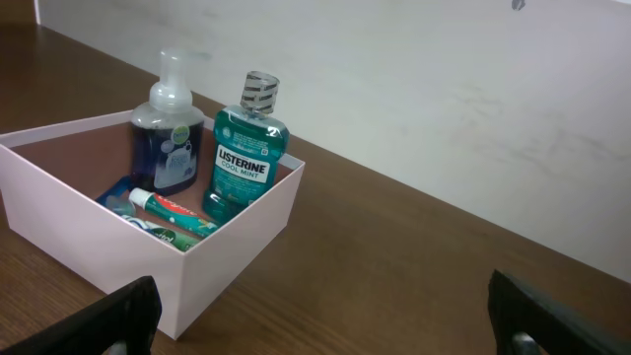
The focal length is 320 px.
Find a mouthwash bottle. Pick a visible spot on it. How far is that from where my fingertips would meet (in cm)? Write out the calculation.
Where the fingertips would meet: at (312, 294), depth: about 9.5 cm
Mouthwash bottle: at (250, 133), depth: about 31.0 cm
Forward = object depth - fingertip depth = 31.0 - 9.5 = 21.5 cm
Right of the fingertips: about -5.9 cm
Down from the fingertips: about -7.6 cm
Distance = sqrt(forward^2 + right^2 + down^2) = sqrt(21.5^2 + (-5.9)^2 + (-7.6)^2) = 23.6 cm
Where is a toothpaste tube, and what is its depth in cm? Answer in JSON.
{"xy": [152, 202], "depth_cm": 34.5}
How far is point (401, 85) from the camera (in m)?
0.565
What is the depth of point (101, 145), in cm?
33.3
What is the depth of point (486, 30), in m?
0.490
